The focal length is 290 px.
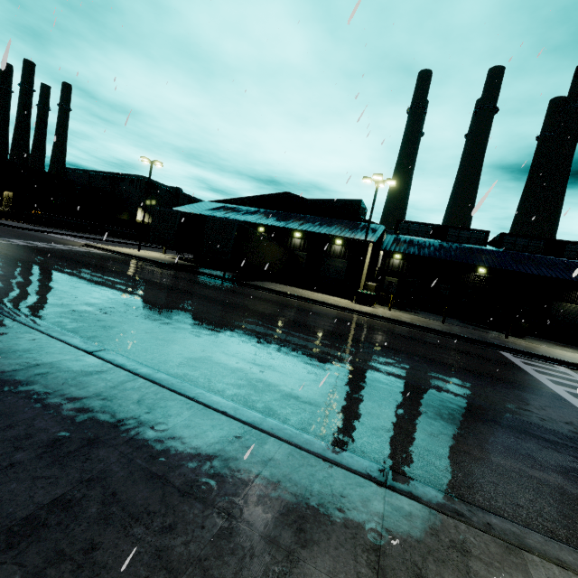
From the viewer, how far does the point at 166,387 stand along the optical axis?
438 centimetres

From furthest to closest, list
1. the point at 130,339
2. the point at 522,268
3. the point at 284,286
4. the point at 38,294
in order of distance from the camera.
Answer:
the point at 522,268
the point at 284,286
the point at 38,294
the point at 130,339

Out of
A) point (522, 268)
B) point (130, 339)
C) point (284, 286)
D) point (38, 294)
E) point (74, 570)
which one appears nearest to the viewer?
point (74, 570)

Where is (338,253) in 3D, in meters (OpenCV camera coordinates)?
(5.63, -4.08, 33.06)

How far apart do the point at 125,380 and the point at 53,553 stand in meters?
2.60

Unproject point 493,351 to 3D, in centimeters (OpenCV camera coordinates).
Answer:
(1062, 326, 1500)

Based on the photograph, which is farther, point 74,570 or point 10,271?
point 10,271

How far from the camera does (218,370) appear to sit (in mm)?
6027

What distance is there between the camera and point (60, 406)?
137 inches

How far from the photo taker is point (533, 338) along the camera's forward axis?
2514 centimetres

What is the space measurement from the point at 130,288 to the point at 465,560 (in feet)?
43.7

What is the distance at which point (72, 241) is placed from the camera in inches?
1219

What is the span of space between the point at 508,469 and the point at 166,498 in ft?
16.6

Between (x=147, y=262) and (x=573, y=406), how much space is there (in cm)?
2679

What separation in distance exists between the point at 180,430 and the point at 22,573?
171 cm

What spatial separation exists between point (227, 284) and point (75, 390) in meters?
16.8

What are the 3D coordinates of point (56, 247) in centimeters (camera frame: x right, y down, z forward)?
(-1784, -315, 2217)

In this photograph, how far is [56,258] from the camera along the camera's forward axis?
16781 mm

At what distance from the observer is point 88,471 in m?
2.66

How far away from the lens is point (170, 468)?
2.89 meters

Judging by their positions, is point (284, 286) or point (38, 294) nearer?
point (38, 294)

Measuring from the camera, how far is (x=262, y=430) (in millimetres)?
3795

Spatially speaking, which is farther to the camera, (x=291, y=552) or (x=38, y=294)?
(x=38, y=294)
